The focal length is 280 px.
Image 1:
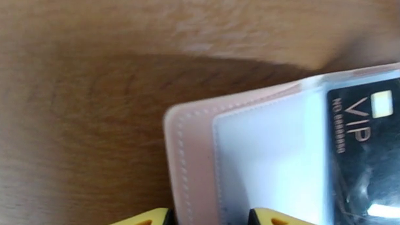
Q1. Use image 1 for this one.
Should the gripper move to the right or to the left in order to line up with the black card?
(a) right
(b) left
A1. (a) right

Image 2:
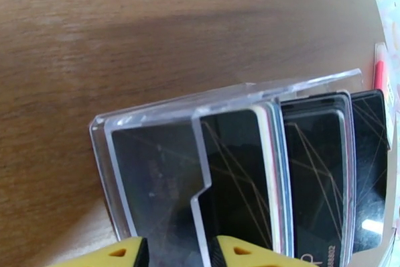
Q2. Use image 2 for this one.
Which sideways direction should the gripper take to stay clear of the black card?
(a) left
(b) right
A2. (a) left

